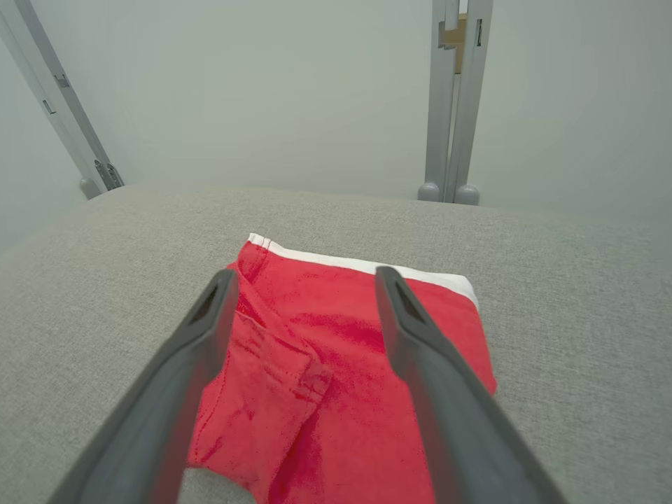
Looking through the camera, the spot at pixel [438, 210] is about 0.378 m away.
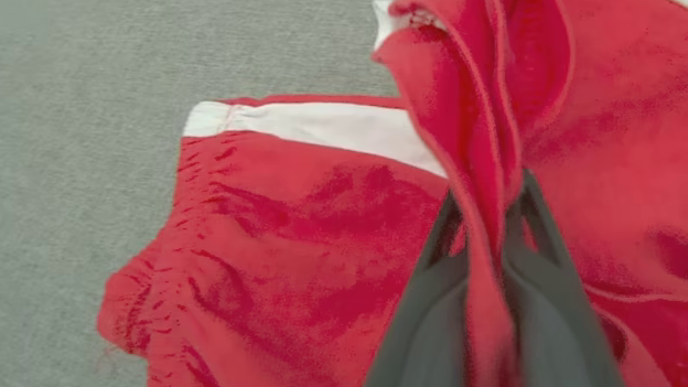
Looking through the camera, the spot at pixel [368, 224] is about 0.183 m away.
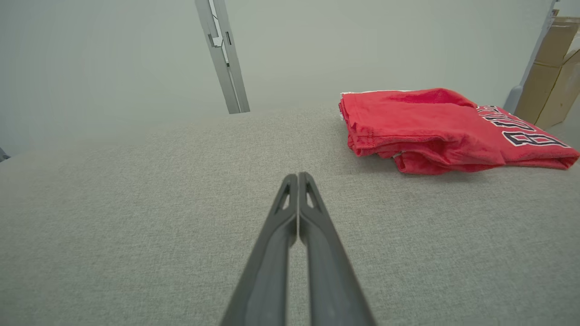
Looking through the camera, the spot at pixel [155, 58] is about 0.679 m away.
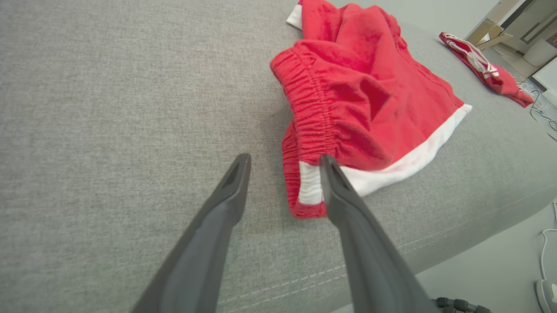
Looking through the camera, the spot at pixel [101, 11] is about 0.168 m away.
